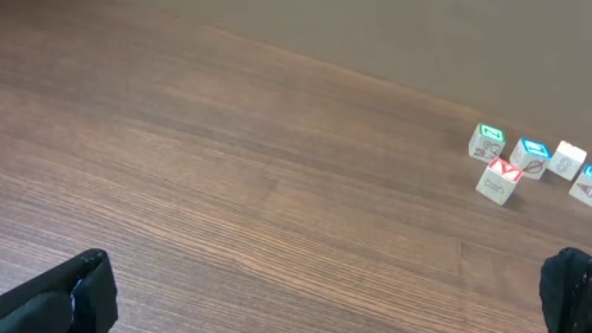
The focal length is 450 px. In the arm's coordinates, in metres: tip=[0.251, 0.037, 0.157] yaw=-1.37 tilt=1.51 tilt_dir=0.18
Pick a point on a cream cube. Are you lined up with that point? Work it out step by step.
Cream cube: pixel (497, 183)
Where the gripper would land if it went straight down: below the image
Gap right in the image ≈ 0.200 m
Gap up in the image ≈ 0.280 m
Image right, in the arm's axes = (cos(yaw), sin(yaw)) = (cos(-1.37), sin(-1.37)) = (0.199, -0.980)
Image up, in the arm's axes = (-sin(yaw), cos(yaw)) = (0.980, 0.199)
Move = gap right × image right + gap up × image up = 0.200 × (0.199, -0.980) + 0.280 × (0.980, 0.199) = (0.314, -0.140) m
Goal = tip + move = (0.251, 0.037) + (0.314, -0.140) = (0.565, -0.103) m
Length of the move = √(0.314² + (-0.140)²) = 0.344 m
Lined up (within 0.02 m)? 0.344 ≥ 0.02, so no
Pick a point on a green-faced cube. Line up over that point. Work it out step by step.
Green-faced cube: pixel (488, 139)
Where the gripper would land if it went straight down: below the image
Gap right in the image ≈ 0.209 m
Gap up in the image ≈ 0.350 m
Image right, in the arm's axes = (cos(yaw), sin(yaw)) = (cos(-1.37), sin(-1.37)) = (0.199, -0.980)
Image up, in the arm's axes = (-sin(yaw), cos(yaw)) = (0.980, 0.199)
Move = gap right × image right + gap up × image up = 0.209 × (0.199, -0.980) + 0.350 × (0.980, 0.199) = (0.385, -0.135) m
Goal = tip + move = (0.251, 0.037) + (0.385, -0.135) = (0.636, -0.098) m
Length of the move = √(0.385² + (-0.135)²) = 0.408 m
Lined up already (within 0.02 m)? 0.408 ≥ 0.02, so no
